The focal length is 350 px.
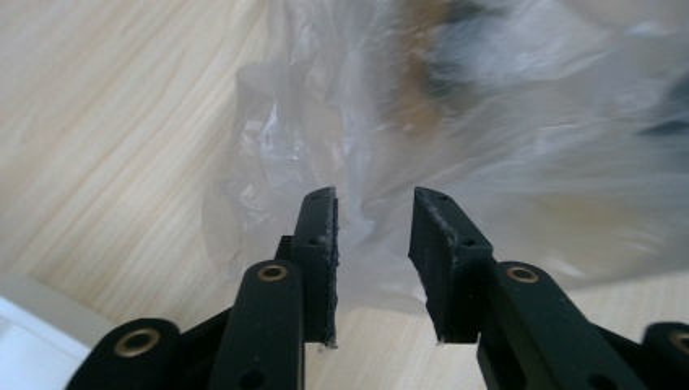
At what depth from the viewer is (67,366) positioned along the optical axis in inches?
7.24

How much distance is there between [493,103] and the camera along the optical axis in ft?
0.804

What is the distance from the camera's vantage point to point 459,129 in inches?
9.38

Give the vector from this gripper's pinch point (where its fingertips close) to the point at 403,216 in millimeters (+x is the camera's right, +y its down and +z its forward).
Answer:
(27, 6, 107)

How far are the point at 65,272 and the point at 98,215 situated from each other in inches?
1.40

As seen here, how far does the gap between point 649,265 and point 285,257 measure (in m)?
0.247

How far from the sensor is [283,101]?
0.241m

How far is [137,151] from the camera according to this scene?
0.743ft

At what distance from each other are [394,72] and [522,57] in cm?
9.9

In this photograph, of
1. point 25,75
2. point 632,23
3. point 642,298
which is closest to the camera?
point 642,298

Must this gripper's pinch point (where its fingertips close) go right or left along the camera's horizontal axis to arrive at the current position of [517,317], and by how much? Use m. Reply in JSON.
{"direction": "right", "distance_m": 0.020}

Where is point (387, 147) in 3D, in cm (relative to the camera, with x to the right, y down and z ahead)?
(2.8, -3.2, 23.3)

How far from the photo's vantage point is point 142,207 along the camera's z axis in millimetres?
215

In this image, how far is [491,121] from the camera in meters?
0.241

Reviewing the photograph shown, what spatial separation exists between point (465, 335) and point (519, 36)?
0.261 meters

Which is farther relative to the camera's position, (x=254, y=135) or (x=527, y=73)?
(x=527, y=73)

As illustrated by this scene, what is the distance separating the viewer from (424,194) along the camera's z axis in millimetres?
108

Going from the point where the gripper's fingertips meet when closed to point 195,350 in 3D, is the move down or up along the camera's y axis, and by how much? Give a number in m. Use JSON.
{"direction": "down", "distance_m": 0.021}

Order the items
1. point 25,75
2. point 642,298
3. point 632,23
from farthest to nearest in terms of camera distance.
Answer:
point 632,23 > point 25,75 > point 642,298

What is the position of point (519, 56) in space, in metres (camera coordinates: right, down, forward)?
(0.130, -0.104, 0.261)

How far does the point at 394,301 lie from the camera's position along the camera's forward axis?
204 mm

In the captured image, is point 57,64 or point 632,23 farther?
point 632,23

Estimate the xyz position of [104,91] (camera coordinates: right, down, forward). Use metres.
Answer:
(-0.164, -0.071, 0.240)

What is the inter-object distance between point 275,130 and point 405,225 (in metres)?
0.105

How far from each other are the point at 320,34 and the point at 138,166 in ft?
0.507

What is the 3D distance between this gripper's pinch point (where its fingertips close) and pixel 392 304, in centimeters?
10.7

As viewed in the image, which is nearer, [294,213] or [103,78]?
[294,213]
